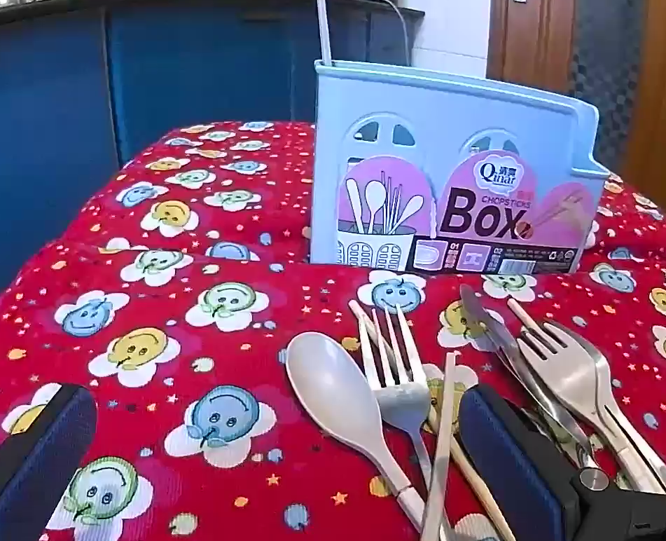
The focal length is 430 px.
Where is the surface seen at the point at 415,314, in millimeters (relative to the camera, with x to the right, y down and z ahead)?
(42, 22, 214)

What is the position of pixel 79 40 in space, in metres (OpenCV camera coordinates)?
(-0.351, -0.330, 0.473)

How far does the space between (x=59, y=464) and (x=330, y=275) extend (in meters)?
0.179

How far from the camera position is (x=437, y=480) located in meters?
0.127

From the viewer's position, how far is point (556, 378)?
0.169 meters

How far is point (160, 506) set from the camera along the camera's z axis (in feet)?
0.387

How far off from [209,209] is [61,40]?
42.1 centimetres

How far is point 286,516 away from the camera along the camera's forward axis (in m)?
0.122

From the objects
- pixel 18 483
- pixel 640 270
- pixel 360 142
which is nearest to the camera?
pixel 18 483

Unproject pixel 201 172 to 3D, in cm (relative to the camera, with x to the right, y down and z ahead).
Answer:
(-11.4, -8.5, 35.8)

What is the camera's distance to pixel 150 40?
0.578m

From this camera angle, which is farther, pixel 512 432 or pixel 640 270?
pixel 640 270

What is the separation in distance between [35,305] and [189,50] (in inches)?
24.45

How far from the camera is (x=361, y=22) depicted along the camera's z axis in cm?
109.5

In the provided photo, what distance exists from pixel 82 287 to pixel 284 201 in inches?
6.26

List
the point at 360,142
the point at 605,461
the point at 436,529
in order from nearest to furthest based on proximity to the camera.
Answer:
the point at 436,529, the point at 605,461, the point at 360,142

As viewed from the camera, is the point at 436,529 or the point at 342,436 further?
the point at 342,436

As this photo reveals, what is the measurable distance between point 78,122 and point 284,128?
12.47 inches

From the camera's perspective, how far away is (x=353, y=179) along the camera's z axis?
0.222m

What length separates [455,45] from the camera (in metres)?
1.384

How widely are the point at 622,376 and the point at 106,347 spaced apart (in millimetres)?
250

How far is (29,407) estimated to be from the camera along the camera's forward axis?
13.9 centimetres

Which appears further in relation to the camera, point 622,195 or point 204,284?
point 622,195
